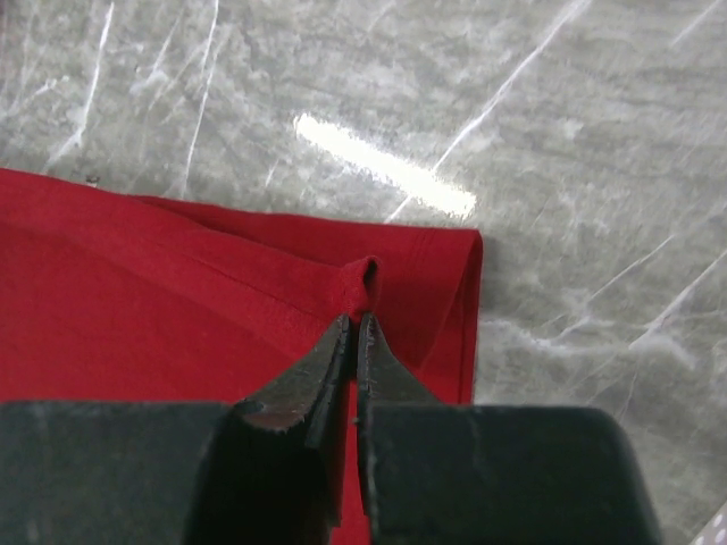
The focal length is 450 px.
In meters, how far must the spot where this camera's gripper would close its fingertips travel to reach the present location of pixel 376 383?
0.06

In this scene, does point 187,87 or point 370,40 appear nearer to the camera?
point 370,40

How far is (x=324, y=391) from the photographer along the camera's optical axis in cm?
8.6

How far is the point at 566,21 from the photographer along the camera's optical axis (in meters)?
0.19

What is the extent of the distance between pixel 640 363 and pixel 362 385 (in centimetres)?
15.0

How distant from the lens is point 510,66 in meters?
0.20

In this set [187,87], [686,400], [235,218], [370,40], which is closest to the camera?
[686,400]

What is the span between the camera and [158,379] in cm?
29.8

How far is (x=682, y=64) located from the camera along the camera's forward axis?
0.577 ft

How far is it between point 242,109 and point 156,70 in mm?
80

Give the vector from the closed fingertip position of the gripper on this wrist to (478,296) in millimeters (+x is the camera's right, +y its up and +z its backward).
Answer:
(55, 6, -59)

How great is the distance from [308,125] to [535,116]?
11.9 centimetres

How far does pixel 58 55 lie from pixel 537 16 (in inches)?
13.51

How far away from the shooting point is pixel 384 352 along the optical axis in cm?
10.8

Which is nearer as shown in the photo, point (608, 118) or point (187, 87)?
point (608, 118)

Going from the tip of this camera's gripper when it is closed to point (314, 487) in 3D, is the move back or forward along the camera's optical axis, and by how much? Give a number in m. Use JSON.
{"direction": "back", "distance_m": 0.087}

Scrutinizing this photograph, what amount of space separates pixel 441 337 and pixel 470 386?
0.088 ft

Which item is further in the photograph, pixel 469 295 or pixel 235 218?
pixel 235 218

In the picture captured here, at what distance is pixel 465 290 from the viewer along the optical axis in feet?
0.69

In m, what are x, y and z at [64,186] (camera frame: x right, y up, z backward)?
(-0.216, 0.058, -0.309)

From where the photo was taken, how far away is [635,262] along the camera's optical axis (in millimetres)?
185

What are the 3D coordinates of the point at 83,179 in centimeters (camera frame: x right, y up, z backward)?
(-21.3, 6.7, -32.6)

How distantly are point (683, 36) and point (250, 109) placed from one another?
0.21 meters

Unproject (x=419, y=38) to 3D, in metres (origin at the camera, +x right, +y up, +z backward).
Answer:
(0.023, 0.115, -0.219)

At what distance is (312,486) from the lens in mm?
61

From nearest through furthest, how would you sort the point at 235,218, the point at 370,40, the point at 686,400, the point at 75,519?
the point at 75,519
the point at 686,400
the point at 370,40
the point at 235,218

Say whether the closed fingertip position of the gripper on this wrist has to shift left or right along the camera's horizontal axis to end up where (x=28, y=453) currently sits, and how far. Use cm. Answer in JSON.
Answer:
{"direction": "left", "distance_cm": 1.9}
